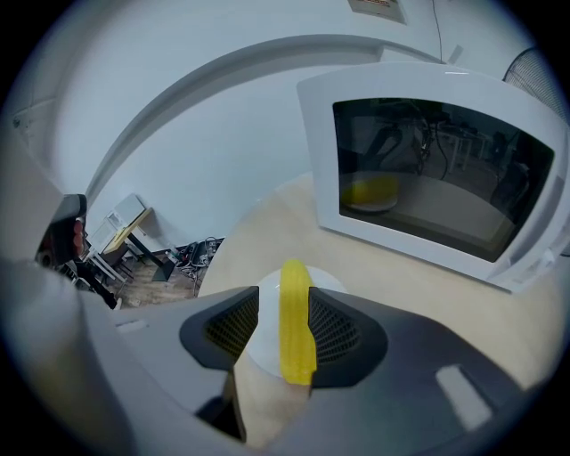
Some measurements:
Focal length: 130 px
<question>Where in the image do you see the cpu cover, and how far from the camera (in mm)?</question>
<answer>not found</answer>
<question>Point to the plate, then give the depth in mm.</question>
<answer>(264, 343), 137 mm</answer>
